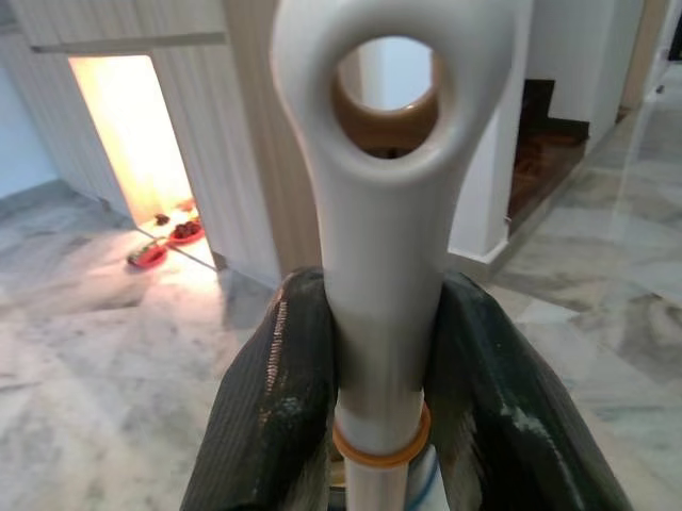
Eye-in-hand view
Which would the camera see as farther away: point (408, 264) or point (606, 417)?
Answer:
Point (606, 417).
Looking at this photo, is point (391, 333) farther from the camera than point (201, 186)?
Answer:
No.
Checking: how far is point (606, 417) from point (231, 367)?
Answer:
105 cm.
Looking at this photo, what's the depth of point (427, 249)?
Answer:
7 cm.
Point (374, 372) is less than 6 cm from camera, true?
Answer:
No.
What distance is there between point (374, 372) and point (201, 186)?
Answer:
131 cm.
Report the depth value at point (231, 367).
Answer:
7 cm.
